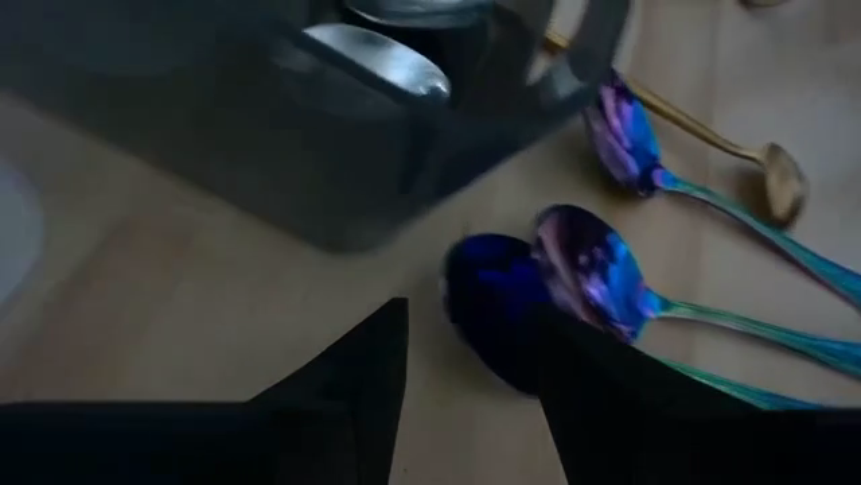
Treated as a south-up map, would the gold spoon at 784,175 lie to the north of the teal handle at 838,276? No.
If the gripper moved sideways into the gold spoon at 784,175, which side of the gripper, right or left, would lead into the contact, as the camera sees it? Right.
